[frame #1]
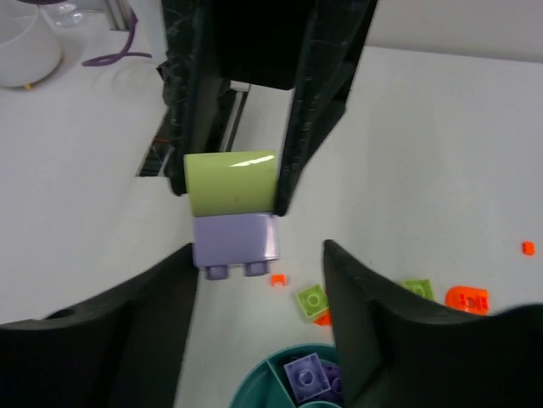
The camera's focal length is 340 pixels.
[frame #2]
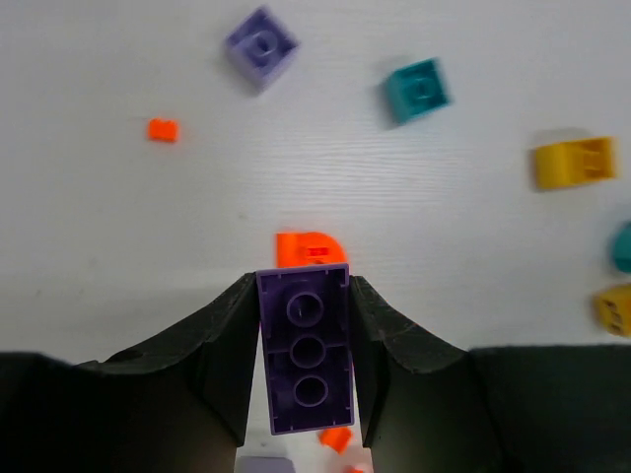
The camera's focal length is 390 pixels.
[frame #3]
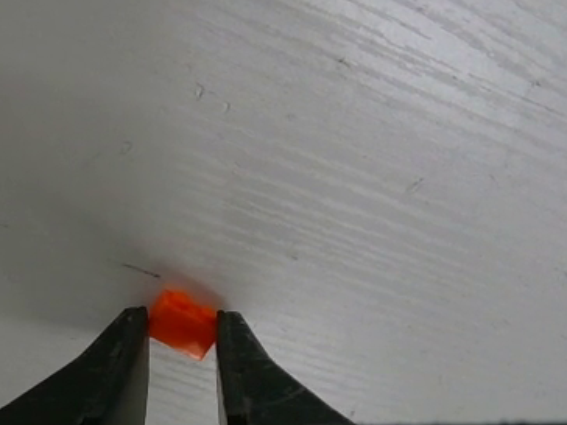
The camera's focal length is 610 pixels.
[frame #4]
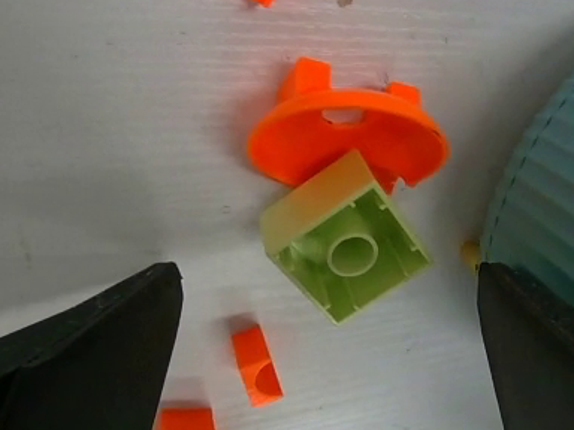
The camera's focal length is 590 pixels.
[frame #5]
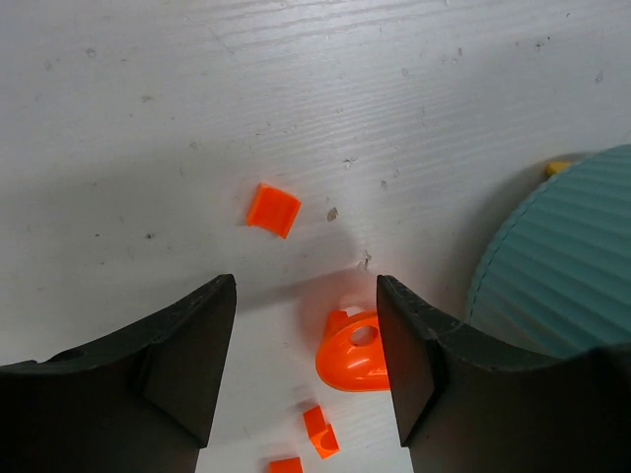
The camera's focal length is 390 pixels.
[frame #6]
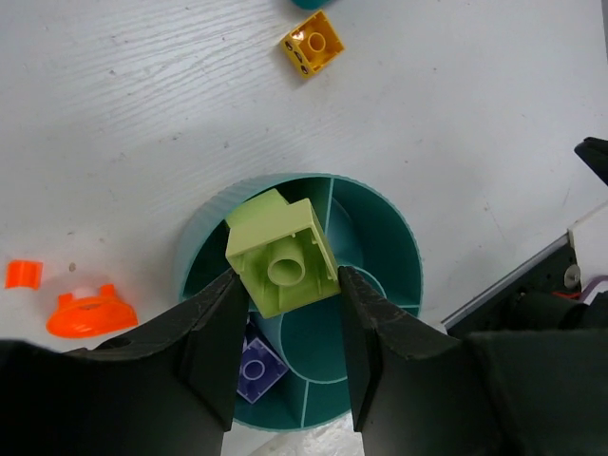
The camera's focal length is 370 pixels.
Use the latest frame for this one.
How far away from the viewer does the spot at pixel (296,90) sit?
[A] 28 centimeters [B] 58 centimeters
[A] 28 centimeters
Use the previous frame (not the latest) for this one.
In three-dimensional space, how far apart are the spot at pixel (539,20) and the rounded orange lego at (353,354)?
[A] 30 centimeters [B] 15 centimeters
[B] 15 centimeters
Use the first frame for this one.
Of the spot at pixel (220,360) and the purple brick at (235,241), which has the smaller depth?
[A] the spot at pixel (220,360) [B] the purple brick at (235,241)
[B] the purple brick at (235,241)
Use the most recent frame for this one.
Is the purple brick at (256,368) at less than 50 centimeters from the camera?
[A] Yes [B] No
[A] Yes
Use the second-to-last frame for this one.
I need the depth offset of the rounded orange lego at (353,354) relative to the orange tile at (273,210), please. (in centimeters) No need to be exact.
2 centimeters.
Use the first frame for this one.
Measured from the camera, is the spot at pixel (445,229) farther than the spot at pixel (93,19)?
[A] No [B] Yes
[A] No
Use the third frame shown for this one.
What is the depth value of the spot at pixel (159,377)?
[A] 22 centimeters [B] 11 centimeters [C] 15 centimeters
[C] 15 centimeters
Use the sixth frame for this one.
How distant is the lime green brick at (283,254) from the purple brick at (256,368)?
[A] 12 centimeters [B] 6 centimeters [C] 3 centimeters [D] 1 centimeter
[A] 12 centimeters
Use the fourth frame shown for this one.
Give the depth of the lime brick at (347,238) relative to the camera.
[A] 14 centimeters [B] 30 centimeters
[A] 14 centimeters
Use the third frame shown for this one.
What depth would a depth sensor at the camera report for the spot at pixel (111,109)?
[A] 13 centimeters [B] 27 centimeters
[A] 13 centimeters
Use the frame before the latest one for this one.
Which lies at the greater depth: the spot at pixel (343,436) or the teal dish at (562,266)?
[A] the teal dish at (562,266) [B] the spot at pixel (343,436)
[B] the spot at pixel (343,436)
